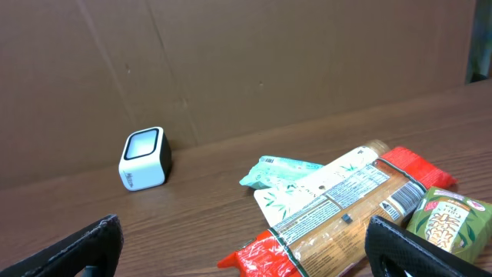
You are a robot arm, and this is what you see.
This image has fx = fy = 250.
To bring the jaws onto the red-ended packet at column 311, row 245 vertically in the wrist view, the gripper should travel thirteen centimetres down.
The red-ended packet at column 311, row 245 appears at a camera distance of twenty-five centimetres.
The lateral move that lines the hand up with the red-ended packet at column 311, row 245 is seven centimetres to the right.
